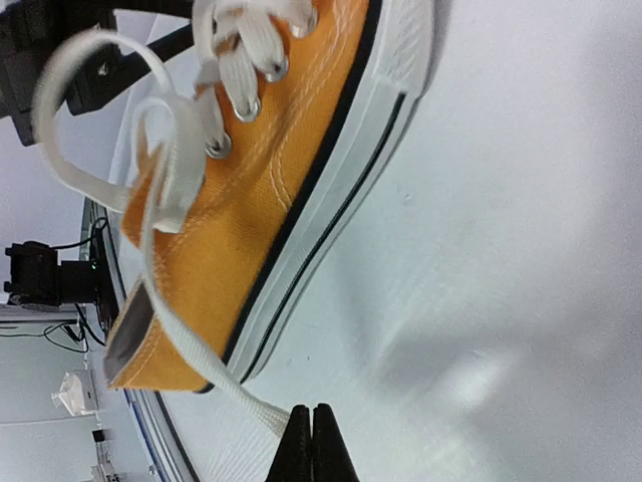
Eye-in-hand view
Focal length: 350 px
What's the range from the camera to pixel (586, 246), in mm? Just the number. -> 70
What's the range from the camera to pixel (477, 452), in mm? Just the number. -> 86
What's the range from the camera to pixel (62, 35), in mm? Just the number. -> 105
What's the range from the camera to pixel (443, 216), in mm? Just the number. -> 102
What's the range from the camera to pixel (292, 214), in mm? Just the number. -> 124
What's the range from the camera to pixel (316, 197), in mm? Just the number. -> 122
